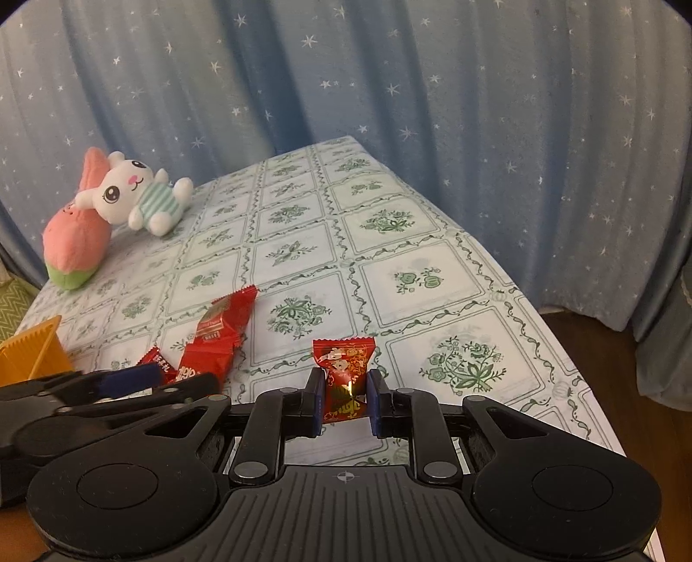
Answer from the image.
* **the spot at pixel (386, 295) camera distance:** 9.7 in
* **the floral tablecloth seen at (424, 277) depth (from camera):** 9.9 in
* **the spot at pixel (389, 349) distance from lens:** 8.3 in
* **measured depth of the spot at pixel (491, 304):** 8.5 in
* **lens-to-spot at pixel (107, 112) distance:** 23.0 in
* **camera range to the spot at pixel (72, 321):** 13.9 in
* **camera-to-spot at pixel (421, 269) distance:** 10.1 in
